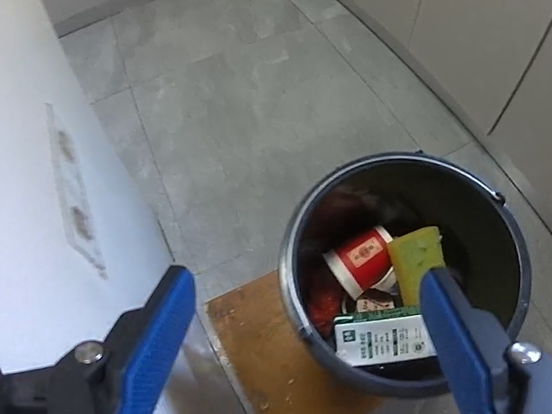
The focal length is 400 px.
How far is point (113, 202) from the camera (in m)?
0.55
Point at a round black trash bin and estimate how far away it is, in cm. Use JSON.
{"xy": [513, 248], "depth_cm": 35.1}
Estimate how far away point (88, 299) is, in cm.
27.7
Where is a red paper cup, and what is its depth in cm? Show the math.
Pixel: (360, 259)
Endpoints: (337, 278), (387, 249)
Span in the image = √((387 - 337)² + (278 - 249)²) = 58 px
True span ≈ 7.0 cm
Distance from the camera = focal length · true span / span in the image = 400 · 7.0 / 58 = 48.3 cm
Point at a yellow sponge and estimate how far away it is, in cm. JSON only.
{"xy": [416, 256], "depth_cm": 44.2}
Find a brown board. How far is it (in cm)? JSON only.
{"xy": [263, 358], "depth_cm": 51.6}
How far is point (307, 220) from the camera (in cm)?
36.3
